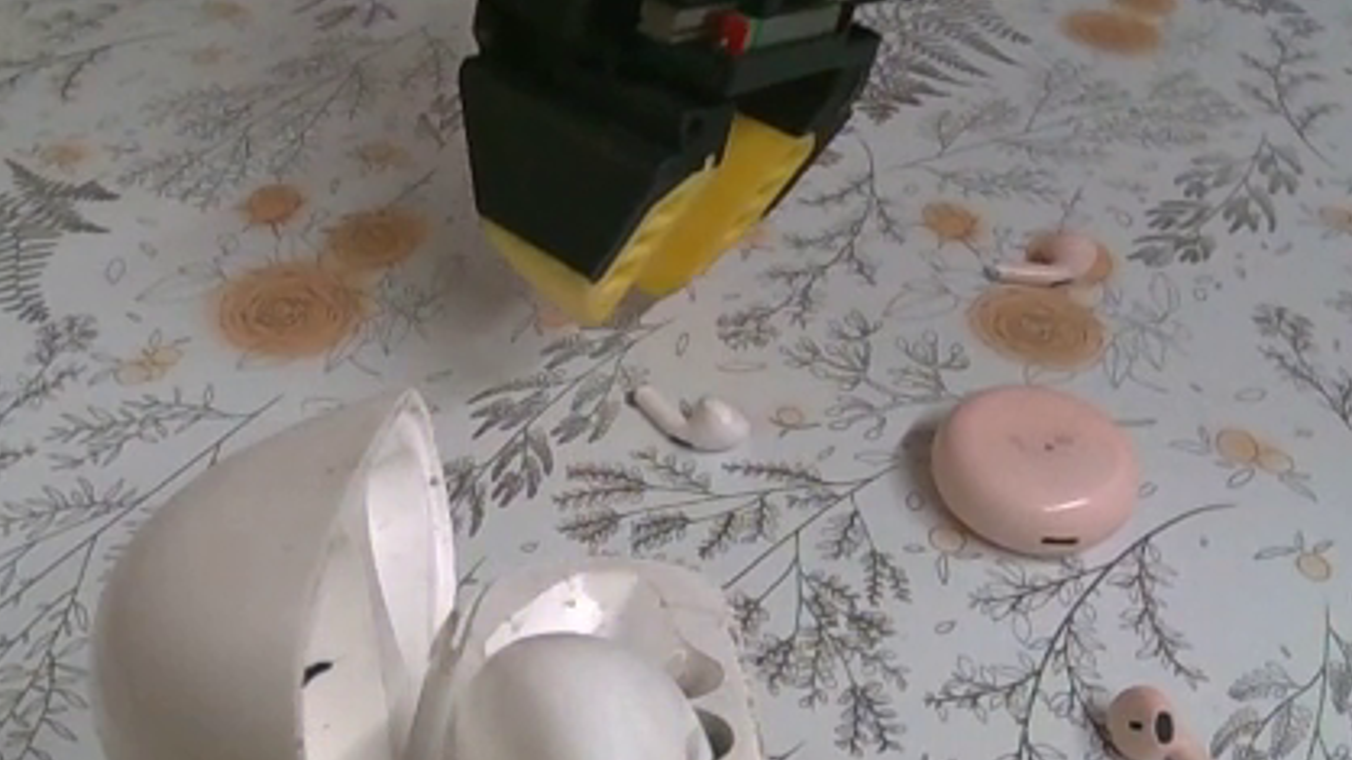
Q1. Of the two upright gridlines in a rule-of-thirds overlay, which one, left or right, is more distant from the round pink disc?
A1. Left

Q2. To set a cup down as far from the round pink disc as possible, which side of the image should it go on, right or left?
A2. Left

